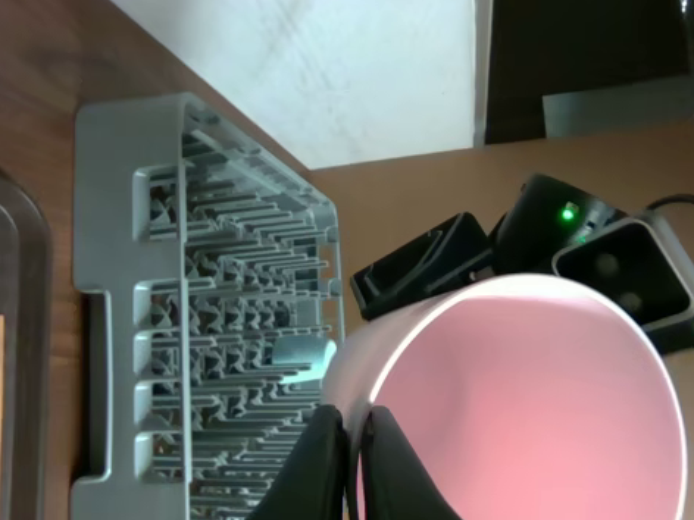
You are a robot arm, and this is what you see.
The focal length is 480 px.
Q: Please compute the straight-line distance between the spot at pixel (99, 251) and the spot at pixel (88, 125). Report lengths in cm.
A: Roughly 11.2 cm in a straight line.
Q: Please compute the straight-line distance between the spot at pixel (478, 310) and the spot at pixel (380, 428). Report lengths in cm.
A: Roughly 5.9 cm in a straight line.
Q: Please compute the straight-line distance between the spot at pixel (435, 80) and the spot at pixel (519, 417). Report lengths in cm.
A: Roughly 66.0 cm in a straight line.
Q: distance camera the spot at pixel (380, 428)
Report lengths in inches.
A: It's about 3.1 in away.
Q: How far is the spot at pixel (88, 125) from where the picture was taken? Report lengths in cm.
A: The spot at pixel (88, 125) sits about 41.4 cm away.
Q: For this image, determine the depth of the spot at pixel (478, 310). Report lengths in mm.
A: The spot at pixel (478, 310) sits about 128 mm away.
